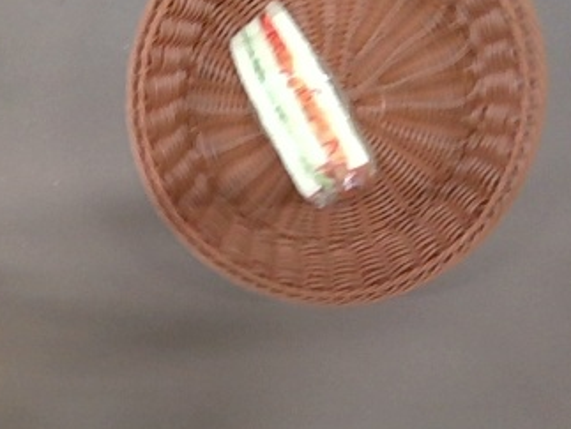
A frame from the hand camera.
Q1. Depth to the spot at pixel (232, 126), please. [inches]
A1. 21.3

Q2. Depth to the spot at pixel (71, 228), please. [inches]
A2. 22.7

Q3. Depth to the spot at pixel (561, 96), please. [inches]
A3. 21.5

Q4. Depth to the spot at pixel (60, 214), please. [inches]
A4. 22.6

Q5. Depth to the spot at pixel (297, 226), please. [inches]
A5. 22.1

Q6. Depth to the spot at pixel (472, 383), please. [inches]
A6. 24.0

